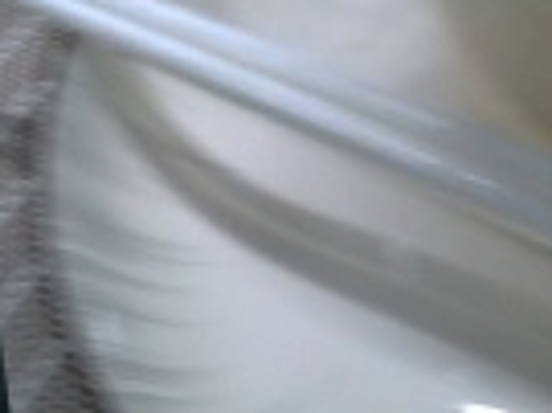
Say which is more distant from the camera: the plate at 353,365 or the surface at 427,79.
1) the plate at 353,365
2) the surface at 427,79
Answer: 2
The surface at 496,30 from the plate at 353,365, distance?
1) 2.1 in
2) 1.5 in
Answer: 1
Now find how far the surface at 410,329 is from the surface at 370,398.
Answer: 0.6 in
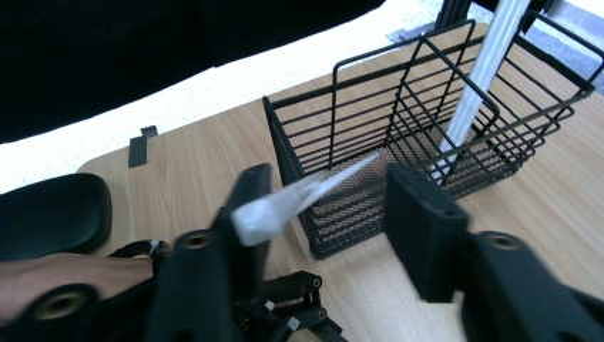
Say which is more distant from the camera: the surface at 322,277 or the surface at 342,86.
1) the surface at 322,277
2) the surface at 342,86
Answer: 1
The surface at 493,168 from the surface at 342,86, distance?
1) 7.3 in
2) 11.1 in
3) 17.0 in
Answer: 1
Now find how far the surface at 507,29 is from the surface at 161,19.
1) 39.2 in
2) 83.1 in
Answer: 1
